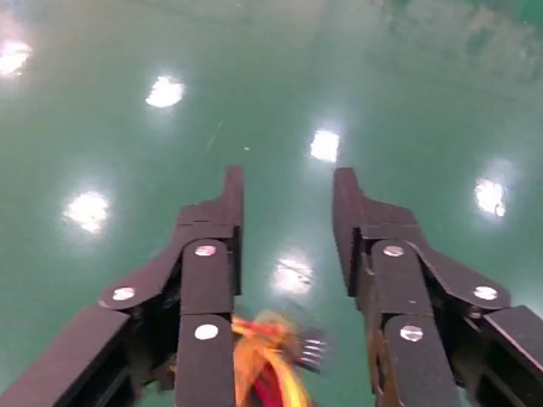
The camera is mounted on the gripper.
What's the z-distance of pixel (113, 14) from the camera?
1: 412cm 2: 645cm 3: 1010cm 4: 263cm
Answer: 4
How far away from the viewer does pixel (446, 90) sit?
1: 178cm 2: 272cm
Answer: 2
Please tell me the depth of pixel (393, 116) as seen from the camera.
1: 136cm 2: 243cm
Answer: 2
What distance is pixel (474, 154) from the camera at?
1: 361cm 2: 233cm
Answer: 2
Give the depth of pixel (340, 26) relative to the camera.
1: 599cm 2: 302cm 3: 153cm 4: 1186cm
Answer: 2
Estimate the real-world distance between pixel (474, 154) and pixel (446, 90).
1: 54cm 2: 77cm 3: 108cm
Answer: 1
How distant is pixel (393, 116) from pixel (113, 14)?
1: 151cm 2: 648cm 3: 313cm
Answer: 1
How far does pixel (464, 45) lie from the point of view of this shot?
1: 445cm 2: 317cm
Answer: 2
